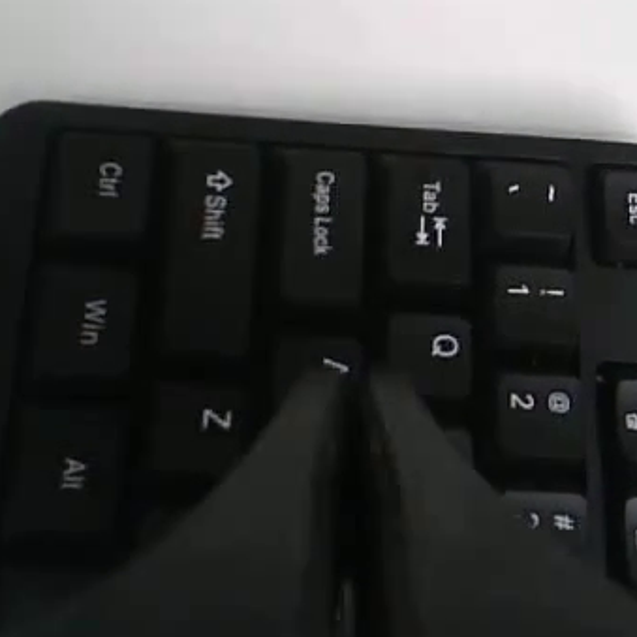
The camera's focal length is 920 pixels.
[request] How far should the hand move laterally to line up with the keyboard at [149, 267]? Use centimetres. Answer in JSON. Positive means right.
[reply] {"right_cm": -3.3}
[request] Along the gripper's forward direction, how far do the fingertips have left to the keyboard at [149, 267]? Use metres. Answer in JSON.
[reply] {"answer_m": 0.044}
